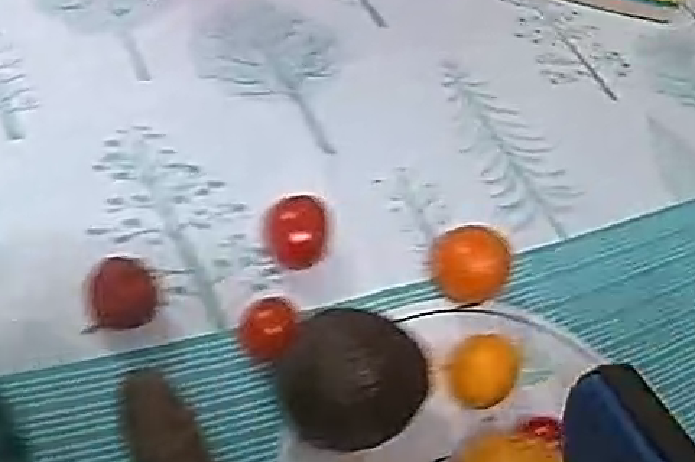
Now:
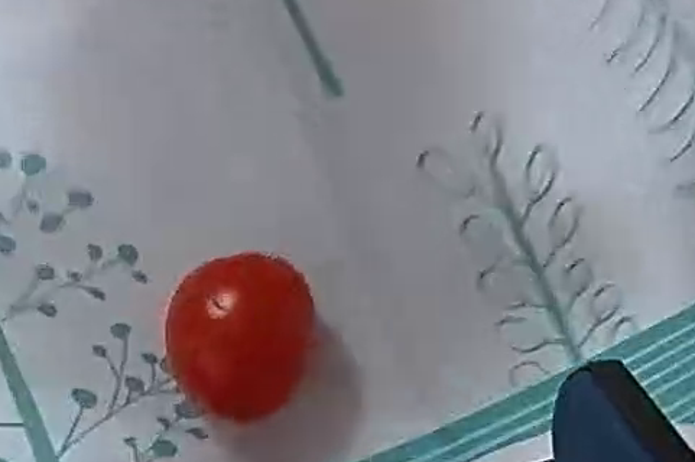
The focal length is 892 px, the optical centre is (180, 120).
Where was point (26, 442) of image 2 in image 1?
[194, 280]
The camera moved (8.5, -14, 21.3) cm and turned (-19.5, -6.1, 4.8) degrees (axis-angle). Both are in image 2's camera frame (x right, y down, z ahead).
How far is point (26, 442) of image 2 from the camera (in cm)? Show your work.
Same point in image 1: (194, 280)
Lens distortion: too large to triangulate
Estimated depth: about 18.9 cm
